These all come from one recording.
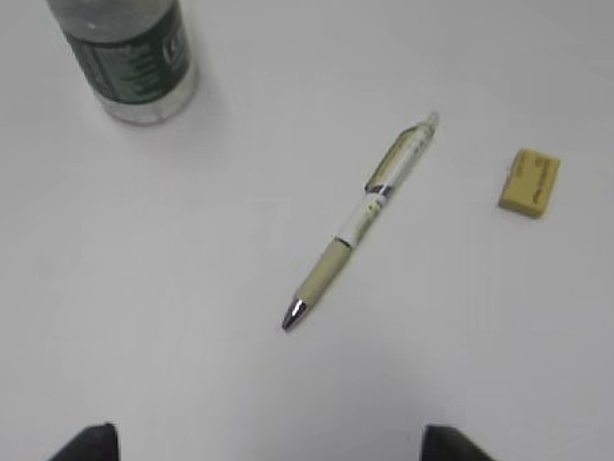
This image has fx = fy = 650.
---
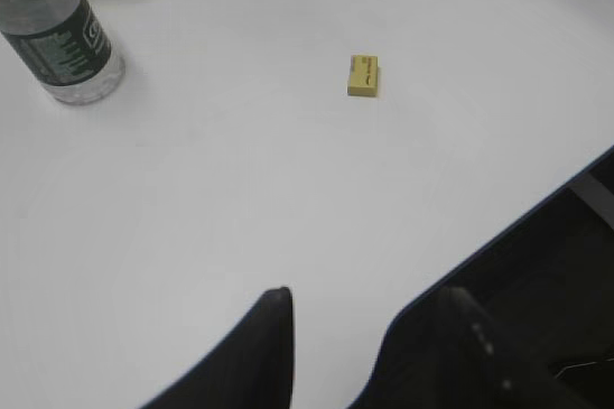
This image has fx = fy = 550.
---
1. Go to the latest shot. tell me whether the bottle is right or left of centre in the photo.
Left
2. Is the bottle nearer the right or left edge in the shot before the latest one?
Left
